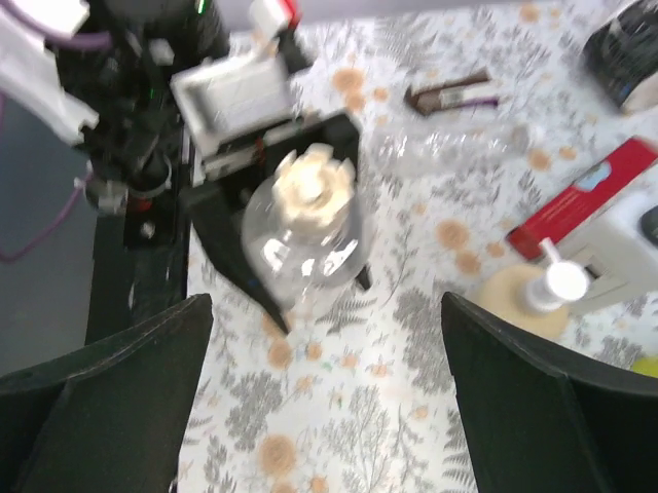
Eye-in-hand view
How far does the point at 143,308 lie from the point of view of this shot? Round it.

Around 50 centimeters

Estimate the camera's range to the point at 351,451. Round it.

Around 43 centimeters

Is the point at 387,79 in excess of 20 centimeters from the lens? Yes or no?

Yes

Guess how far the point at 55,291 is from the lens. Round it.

Around 52 centimeters

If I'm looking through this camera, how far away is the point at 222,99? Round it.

Around 17 centimeters

